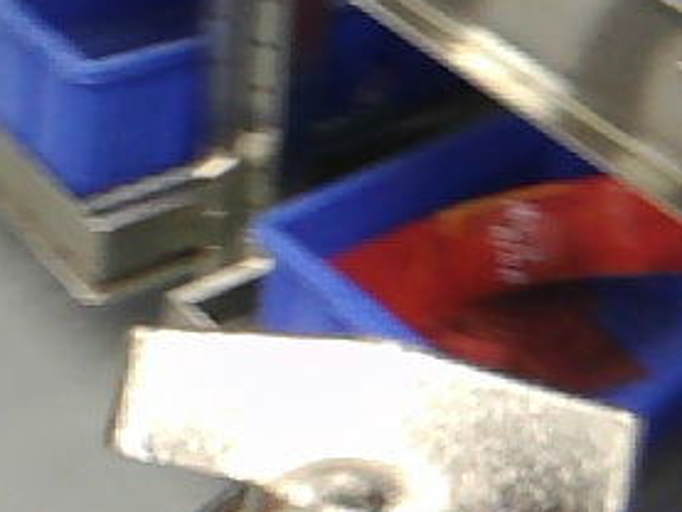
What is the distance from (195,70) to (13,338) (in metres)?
0.50

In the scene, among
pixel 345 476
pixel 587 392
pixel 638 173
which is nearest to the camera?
pixel 345 476

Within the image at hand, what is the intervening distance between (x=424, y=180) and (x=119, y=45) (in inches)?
20.15

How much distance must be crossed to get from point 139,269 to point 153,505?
29.4 centimetres

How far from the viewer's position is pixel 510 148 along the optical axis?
4.364 ft

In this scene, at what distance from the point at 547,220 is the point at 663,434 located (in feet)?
0.90

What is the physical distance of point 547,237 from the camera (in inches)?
49.91

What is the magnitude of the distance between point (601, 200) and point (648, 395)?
0.24 m

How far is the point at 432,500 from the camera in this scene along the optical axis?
0.11 m

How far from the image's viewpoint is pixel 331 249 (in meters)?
1.20

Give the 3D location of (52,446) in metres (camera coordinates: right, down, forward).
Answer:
(-0.343, 0.228, 1.449)

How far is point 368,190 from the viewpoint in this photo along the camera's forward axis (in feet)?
3.90

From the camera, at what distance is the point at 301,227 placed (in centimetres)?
114.7

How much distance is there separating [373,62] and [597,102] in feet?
1.94

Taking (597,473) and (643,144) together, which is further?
(643,144)

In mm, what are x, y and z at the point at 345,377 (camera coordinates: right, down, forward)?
(0, 11, 110)

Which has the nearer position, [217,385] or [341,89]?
[217,385]

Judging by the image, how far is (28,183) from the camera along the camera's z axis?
51.25 inches

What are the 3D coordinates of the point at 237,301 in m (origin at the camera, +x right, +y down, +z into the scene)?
(-0.104, 0.046, 1.229)

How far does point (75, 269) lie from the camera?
4.238 feet

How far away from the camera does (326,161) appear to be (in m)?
1.31

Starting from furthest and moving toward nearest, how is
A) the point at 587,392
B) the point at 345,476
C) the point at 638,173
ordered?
the point at 587,392, the point at 638,173, the point at 345,476
